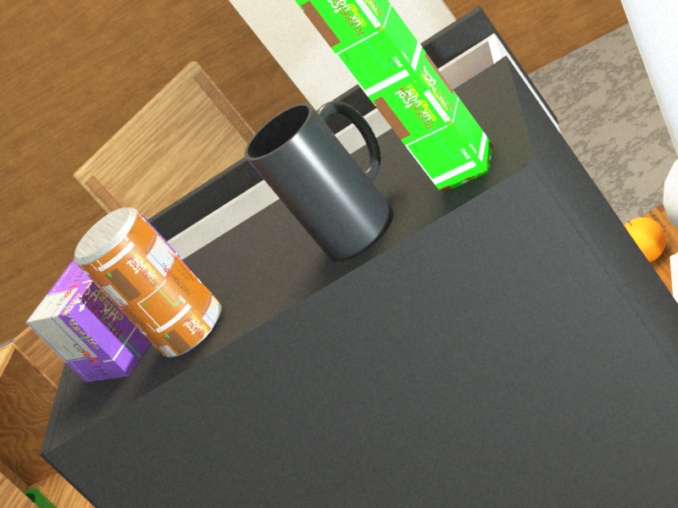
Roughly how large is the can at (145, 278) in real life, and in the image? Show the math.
Actual size ≈ 13.4 cm
Edge pixels: (94, 224), (204, 340)
Size in the image = sqrt((204 - 94)^2 + (340 - 224)^2) = 160 px
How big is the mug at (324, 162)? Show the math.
Actual size ≈ 12.8 cm
Edge pixels: (282, 111), (384, 233)
Size in the image = sqrt((384 - 282)^2 + (233 - 111)^2) = 159 px
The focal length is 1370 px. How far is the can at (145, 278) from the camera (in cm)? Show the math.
Distance from the camera = focal length * actual size / size in the image = 1370 * 13.4 / 160 = 114.7 cm
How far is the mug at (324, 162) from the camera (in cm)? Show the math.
Distance from the camera = focal length * actual size / size in the image = 1370 * 12.8 / 159 = 110.3 cm
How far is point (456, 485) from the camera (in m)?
1.206
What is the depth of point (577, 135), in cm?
379.1
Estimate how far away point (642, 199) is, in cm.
336.5
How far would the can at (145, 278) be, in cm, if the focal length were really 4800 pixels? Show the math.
Distance from the camera = focal length * actual size / size in the image = 4800 * 13.4 / 160 = 402.0 cm
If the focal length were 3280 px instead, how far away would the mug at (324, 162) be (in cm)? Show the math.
Distance from the camera = focal length * actual size / size in the image = 3280 * 12.8 / 159 = 264.1 cm
